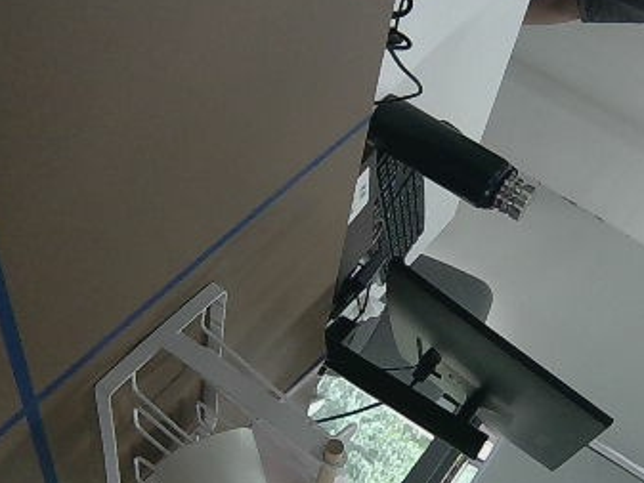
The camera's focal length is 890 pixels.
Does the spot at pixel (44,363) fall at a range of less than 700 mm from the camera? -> Yes
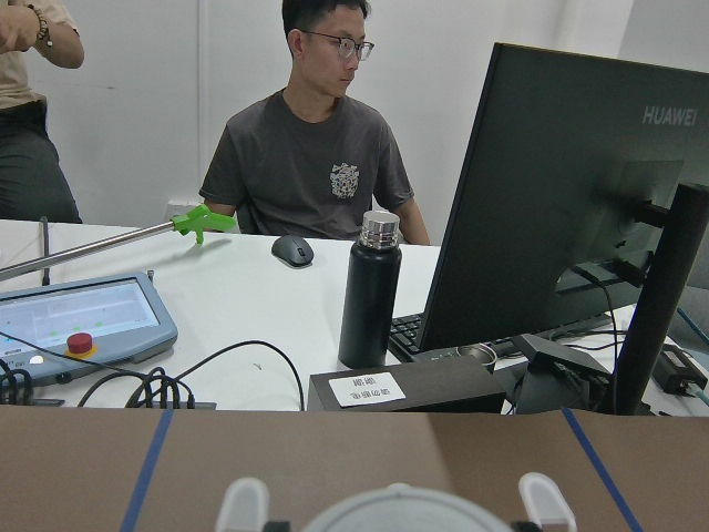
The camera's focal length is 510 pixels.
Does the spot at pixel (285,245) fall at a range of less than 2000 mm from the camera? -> Yes
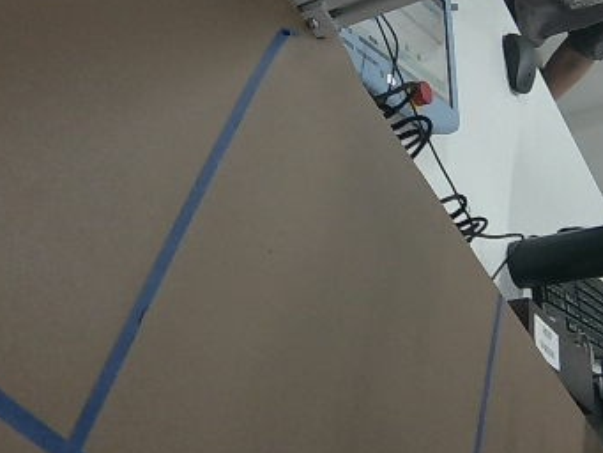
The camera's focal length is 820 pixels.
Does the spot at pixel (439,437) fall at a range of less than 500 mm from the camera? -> No
